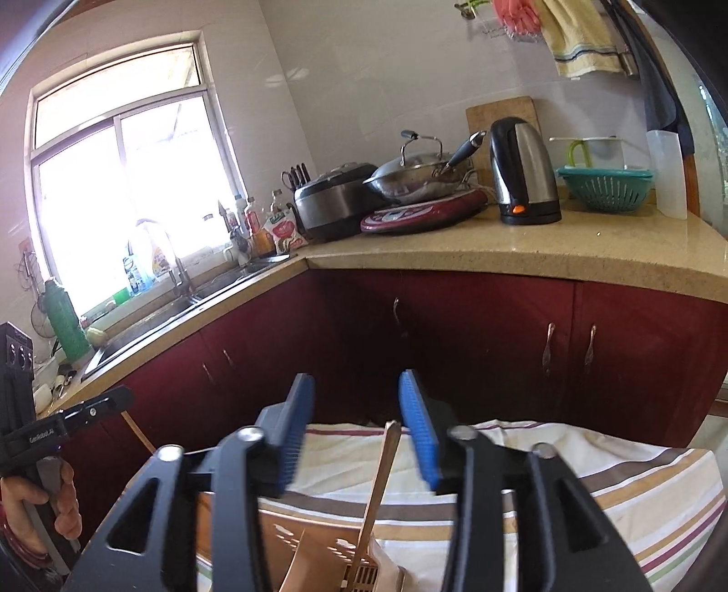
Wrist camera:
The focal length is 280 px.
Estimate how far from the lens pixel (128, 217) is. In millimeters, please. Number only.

921

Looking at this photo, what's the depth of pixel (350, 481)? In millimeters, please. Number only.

337

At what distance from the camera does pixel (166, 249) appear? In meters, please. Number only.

1.023

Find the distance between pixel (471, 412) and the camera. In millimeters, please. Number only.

608

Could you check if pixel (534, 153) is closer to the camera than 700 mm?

yep

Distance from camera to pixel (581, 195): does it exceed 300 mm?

yep

